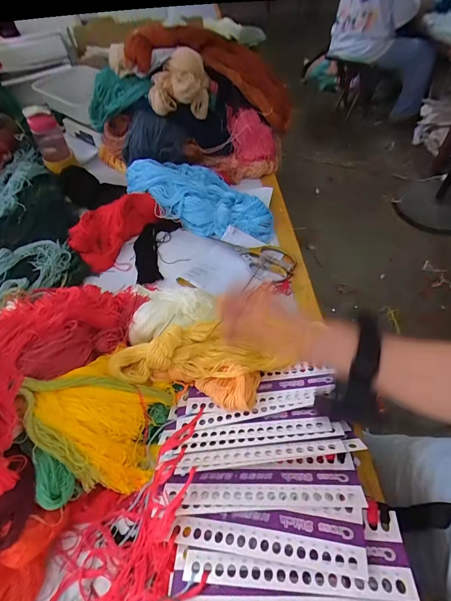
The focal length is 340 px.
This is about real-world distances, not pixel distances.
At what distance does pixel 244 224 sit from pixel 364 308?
3.168ft

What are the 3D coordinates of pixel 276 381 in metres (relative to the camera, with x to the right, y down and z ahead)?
(0.083, 0.130, 0.554)

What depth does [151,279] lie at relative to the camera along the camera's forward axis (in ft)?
2.471

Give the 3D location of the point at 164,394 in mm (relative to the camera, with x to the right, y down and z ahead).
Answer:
(-98, 151, 546)

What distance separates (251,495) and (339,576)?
0.117 m

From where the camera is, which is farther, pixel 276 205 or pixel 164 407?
pixel 276 205

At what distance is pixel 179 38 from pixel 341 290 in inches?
46.82

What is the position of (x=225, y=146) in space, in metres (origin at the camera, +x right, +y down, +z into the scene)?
(-0.001, -0.456, 1.009)

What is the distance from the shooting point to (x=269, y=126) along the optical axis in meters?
1.038

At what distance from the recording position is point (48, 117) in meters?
0.878

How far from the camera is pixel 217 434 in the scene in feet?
1.595

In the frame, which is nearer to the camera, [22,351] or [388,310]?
[22,351]

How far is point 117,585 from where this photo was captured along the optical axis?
42.3 cm

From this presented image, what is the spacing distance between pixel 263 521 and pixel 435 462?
257 mm

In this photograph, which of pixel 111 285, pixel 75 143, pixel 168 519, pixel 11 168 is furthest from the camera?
pixel 75 143

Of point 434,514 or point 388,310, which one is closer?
point 434,514

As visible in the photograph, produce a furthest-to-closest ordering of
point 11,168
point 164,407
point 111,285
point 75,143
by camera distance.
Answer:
point 75,143
point 11,168
point 111,285
point 164,407

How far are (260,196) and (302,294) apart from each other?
14.86 inches

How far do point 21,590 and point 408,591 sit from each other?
44.2 cm

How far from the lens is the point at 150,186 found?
0.836 meters

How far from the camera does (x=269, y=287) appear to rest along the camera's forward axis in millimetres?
712

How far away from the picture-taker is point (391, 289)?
1.588 meters

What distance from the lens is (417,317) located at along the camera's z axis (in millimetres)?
1529
